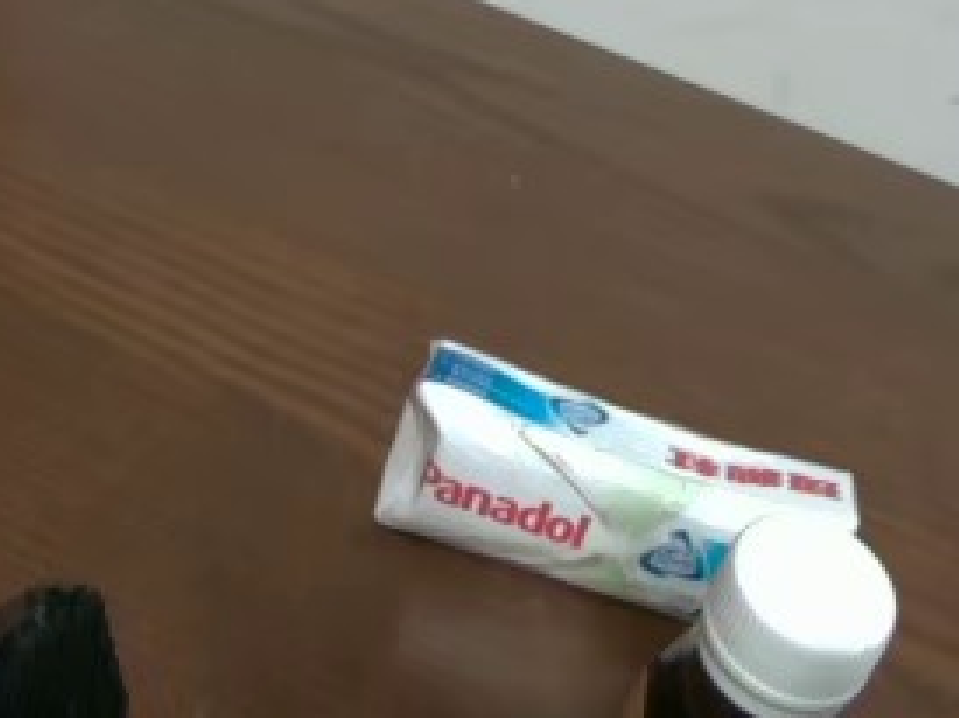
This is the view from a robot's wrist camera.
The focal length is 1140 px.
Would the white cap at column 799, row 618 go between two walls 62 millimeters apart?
Yep
